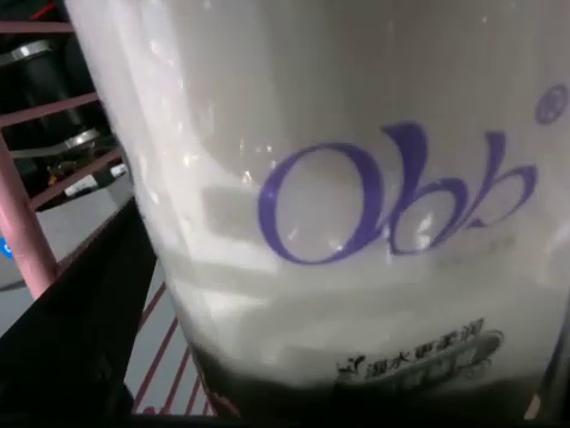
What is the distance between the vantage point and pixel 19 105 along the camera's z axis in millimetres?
647

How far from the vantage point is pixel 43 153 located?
2.060 feet

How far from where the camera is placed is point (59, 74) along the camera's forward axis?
2.049 feet

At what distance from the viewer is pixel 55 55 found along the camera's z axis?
0.61 meters
